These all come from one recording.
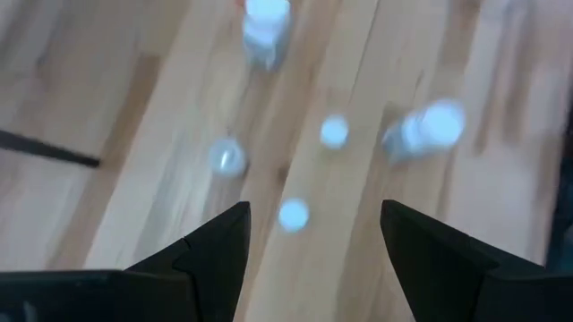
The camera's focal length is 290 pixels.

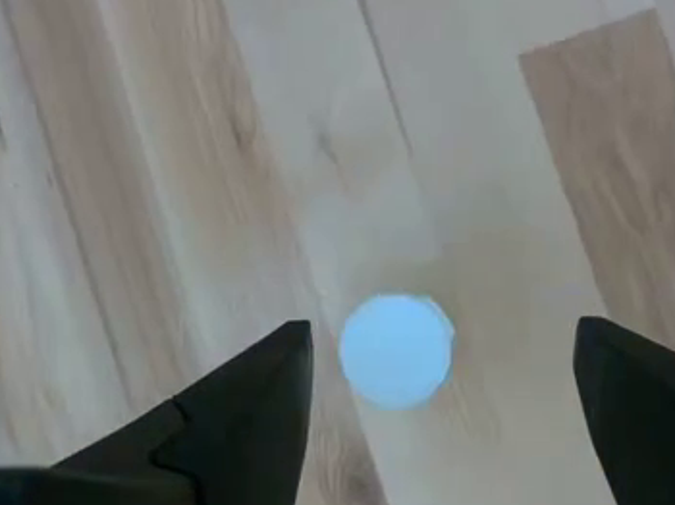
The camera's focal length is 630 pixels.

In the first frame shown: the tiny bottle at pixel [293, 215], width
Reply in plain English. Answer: Close to 2.8 centimeters.
